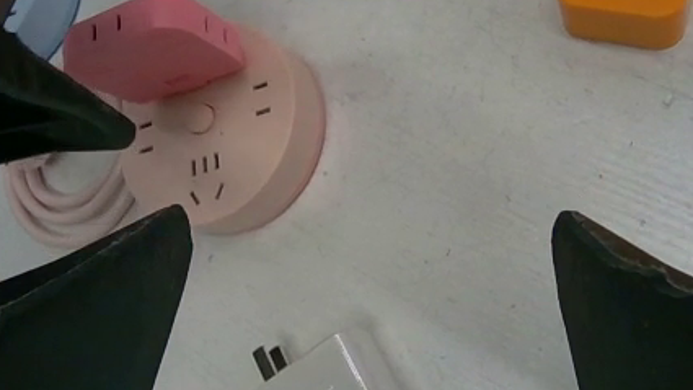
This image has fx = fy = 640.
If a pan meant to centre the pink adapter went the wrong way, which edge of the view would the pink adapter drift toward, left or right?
Left.

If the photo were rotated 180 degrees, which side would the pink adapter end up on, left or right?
Right.

